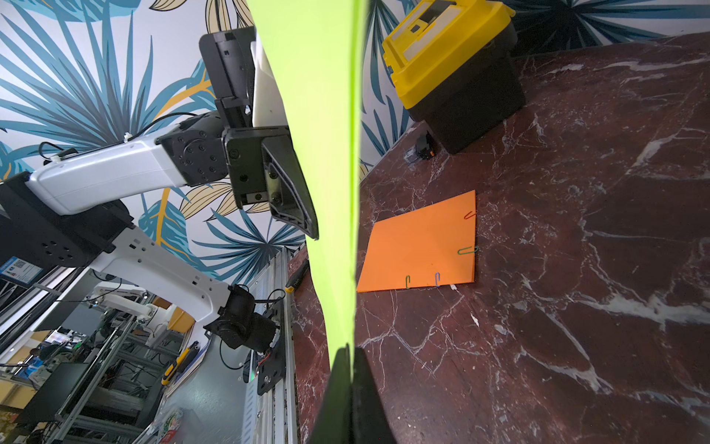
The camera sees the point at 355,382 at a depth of 7.4 cm.
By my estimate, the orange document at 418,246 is 41.2 cm from the camera.
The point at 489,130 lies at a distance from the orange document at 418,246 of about 23.9 cm.
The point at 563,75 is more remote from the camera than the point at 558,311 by 16.1 cm.
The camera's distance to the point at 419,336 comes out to 32.8 cm.
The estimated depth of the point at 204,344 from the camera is 79.8 cm.
